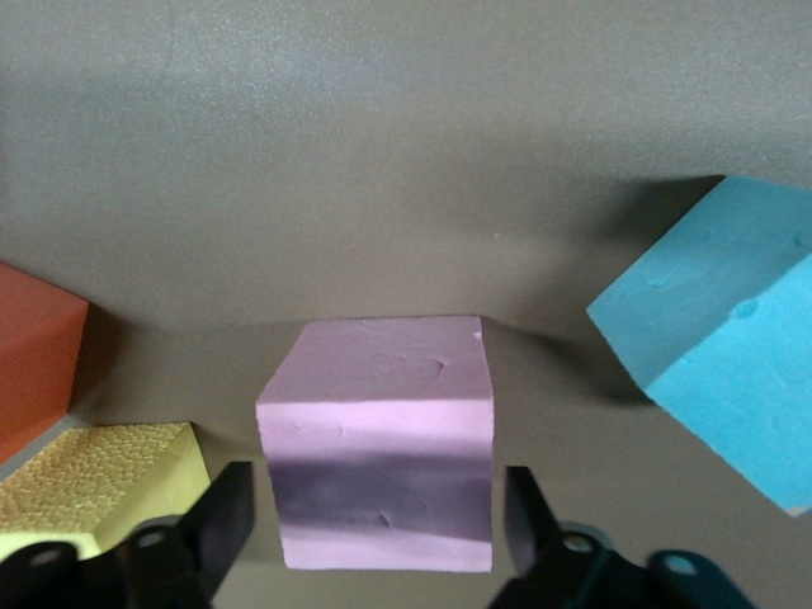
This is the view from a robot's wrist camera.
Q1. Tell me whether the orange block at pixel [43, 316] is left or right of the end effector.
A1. Left, I think.

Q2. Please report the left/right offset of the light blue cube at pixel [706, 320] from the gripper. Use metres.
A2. About 0.082 m to the right.

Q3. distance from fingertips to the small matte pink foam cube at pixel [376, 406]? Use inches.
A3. 2.0 in away.

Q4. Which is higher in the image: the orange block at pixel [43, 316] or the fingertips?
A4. In the image, the orange block at pixel [43, 316] appears higher than the fingertips.

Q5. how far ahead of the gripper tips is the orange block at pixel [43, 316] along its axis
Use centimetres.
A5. About 1.5 cm.

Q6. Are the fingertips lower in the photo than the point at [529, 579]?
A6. No.

